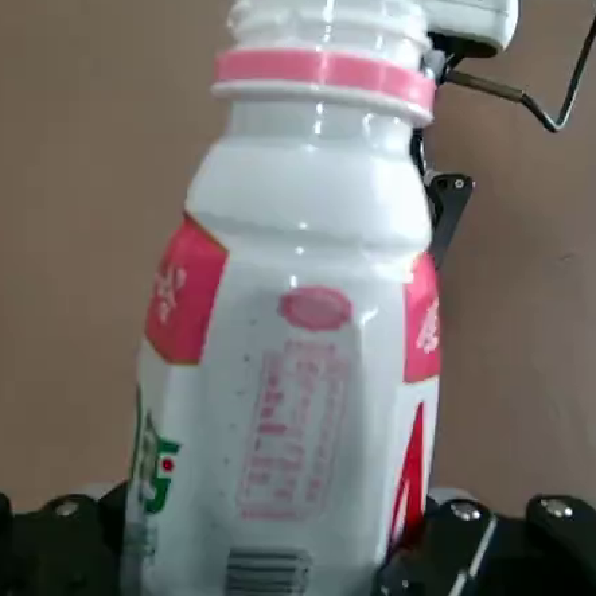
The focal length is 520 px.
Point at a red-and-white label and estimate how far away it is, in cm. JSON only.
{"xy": [193, 263], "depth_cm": 8.7}
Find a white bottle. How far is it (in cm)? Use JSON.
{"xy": [288, 361], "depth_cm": 8.5}
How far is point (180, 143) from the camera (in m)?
0.40
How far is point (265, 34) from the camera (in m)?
0.09
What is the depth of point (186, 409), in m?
0.09
